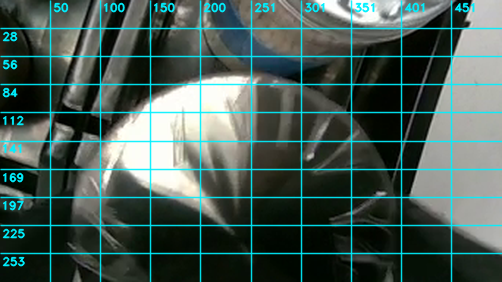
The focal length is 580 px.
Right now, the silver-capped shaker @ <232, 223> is 3 cm from the gripper tips.
